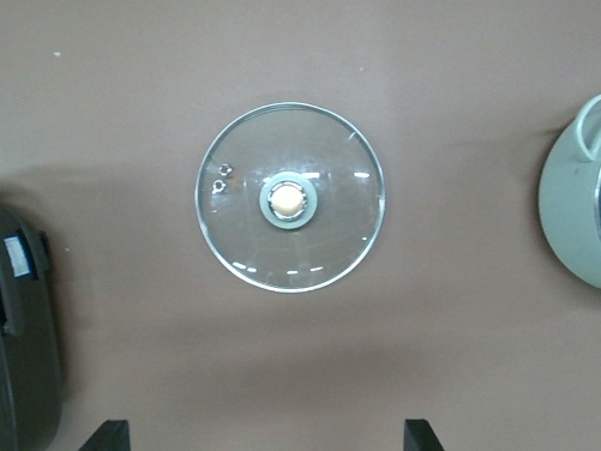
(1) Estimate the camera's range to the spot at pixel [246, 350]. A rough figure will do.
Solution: The distance between the lens and the spot at pixel [246, 350] is 61 centimetres.
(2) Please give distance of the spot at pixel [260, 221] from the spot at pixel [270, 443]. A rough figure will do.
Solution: The spot at pixel [260, 221] and the spot at pixel [270, 443] are 30 centimetres apart.
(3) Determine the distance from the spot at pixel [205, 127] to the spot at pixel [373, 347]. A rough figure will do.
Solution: distance from the spot at pixel [205, 127] to the spot at pixel [373, 347] is roughly 36 centimetres
